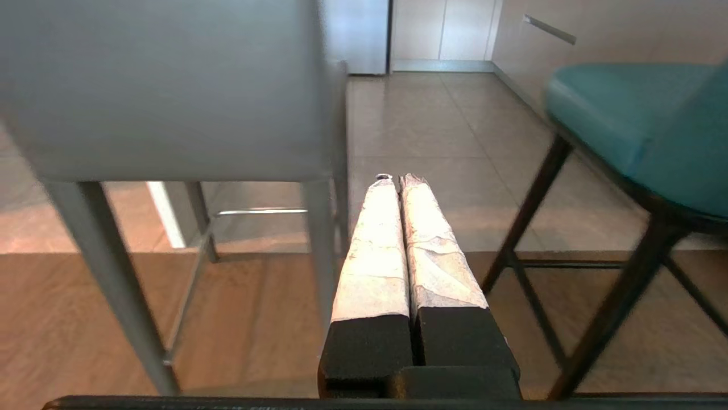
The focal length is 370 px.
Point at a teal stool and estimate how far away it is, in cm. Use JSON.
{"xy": [635, 113], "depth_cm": 49.7}
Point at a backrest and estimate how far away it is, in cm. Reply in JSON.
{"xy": [165, 90], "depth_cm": 40.0}
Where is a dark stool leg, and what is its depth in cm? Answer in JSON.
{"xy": [663, 235], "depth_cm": 48.1}
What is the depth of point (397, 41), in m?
2.484
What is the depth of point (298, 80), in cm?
40.3
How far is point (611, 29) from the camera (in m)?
1.369
